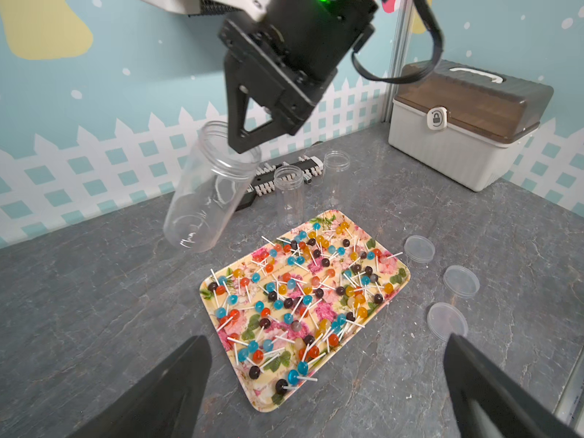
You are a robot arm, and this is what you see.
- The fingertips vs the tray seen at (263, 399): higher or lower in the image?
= higher
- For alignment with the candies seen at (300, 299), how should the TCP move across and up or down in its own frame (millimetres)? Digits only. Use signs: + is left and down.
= [+38, +198]
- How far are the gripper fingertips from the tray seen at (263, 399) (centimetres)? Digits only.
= 26
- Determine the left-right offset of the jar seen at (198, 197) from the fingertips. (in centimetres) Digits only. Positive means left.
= +11
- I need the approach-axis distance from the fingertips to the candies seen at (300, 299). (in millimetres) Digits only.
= 222
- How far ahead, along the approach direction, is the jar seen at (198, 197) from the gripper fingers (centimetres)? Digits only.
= 13
